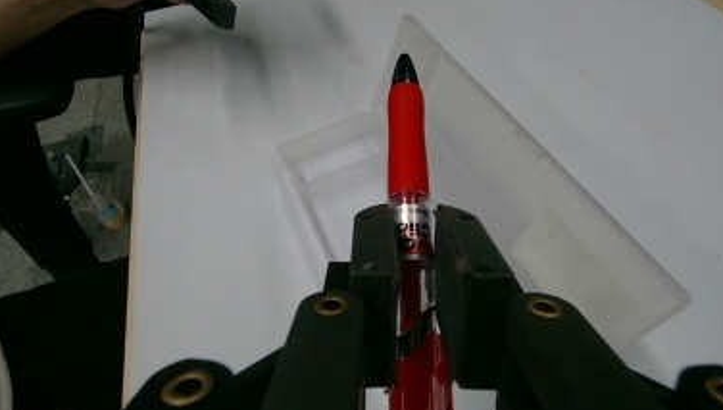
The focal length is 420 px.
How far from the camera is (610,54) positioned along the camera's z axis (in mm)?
342

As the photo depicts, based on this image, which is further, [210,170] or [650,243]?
[210,170]

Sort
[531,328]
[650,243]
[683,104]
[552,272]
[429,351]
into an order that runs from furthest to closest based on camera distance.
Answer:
1. [683,104]
2. [650,243]
3. [552,272]
4. [429,351]
5. [531,328]

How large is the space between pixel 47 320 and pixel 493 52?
43.6 centimetres

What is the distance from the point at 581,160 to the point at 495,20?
0.183 m

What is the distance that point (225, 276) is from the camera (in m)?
0.258

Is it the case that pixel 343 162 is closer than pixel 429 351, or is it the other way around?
pixel 429 351

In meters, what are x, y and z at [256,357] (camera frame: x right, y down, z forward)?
(-0.057, 0.082, 0.226)

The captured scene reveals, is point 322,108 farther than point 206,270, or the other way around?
point 322,108

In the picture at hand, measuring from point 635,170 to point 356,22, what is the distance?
0.282 metres

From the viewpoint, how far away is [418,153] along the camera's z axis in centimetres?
10.5

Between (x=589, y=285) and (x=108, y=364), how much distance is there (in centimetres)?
33.3

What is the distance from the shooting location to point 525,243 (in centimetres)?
20.4

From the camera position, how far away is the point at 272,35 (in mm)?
415

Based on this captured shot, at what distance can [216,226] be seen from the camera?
0.928ft

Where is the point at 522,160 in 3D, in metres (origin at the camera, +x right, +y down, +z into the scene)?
(0.076, -0.021, 0.197)

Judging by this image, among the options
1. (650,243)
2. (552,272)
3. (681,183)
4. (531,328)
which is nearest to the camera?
(531,328)

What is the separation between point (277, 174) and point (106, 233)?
3.614ft

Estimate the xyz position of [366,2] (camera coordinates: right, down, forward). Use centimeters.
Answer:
(0.5, -21.0, 43.5)

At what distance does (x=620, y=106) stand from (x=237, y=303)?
0.302m

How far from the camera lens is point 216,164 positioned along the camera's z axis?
1.041ft

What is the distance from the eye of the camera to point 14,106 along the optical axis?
37.3cm

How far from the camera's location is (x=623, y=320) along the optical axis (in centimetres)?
15.9
